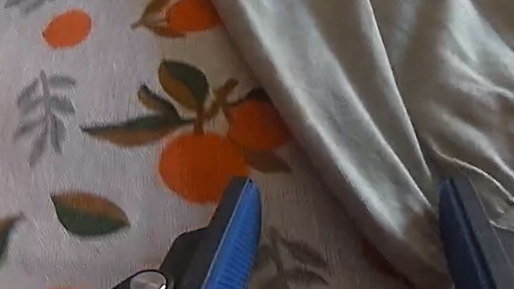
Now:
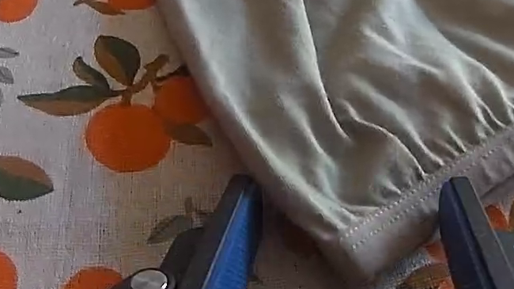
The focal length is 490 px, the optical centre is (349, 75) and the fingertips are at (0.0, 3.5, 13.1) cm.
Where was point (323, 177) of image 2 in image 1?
[413, 205]
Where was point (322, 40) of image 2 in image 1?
[396, 61]
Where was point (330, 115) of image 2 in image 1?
[415, 143]
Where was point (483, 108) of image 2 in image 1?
out of view
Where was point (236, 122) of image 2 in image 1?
[323, 149]
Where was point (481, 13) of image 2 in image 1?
out of view
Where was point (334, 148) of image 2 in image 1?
[421, 177]
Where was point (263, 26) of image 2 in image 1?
[338, 47]
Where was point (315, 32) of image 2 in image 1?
[389, 52]
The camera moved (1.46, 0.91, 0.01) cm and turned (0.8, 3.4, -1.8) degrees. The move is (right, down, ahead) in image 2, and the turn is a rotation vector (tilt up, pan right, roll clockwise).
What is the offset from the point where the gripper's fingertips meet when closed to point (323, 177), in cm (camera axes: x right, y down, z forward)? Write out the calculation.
In image 1: (413, 205)
Lens distortion: small
With the camera's turn undone = (413, 205) rotated by (-0.8, -3.4, 1.8) degrees = (380, 213)
Parallax in x = 380 - 323 = 57 px
Pixels from centre = 380 - 349 = 31 px
Depth = (focal length · move right - pixels from centre · move ahead) / parallax = (490 · 1.46 - 31 · 0.01) / 57 = (715.4 - 0.31) / 57 = 715.09 / 57 = 12.5 cm
Right of the camera = (x - centre x) · depth / focal length = (323 - 349) · 12.5 / 490 = -0.7 cm
Down from the camera = (y - centre y) · depth / focal length = (177 - 75) · 12.5 / 490 = 2.6 cm
From the fingertips = (right, down, depth) - fingertips = (-0.7, 2.6, 12.5) - (0.0, 3.5, 13.1) = (-0.7, -0.9, -0.6) cm
Between the fingers? yes
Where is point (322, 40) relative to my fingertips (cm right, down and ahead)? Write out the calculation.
In image 1: (396, 61)
Lens distortion: small
With the camera's turn undone = (396, 61) rotated by (-0.8, -3.4, 1.8) degrees = (367, 69)
Parallax in x = 367 - 322 = 45 px
Pixels from centre = 367 - 349 = 18 px
Depth = (focal length · move right - pixels from centre · move ahead) / parallax = (490 · 1.46 - 18 · 0.01) / 45 = (715.4 - 0.18) / 45 = 715.22 / 45 = 15.9 cm
Right of the camera = (x - centre x) · depth / focal length = (322 - 349) · 15.9 / 490 = -0.9 cm
Down from the camera = (y - centre y) · depth / focal length = (40 - 75) · 15.9 / 490 = -1.1 cm
From the fingertips = (right, down, depth) - fingertips = (-0.9, -1.1, 15.9) - (0.0, 3.5, 13.1) = (-0.9, -4.6, 2.8) cm
Between the fingers? no
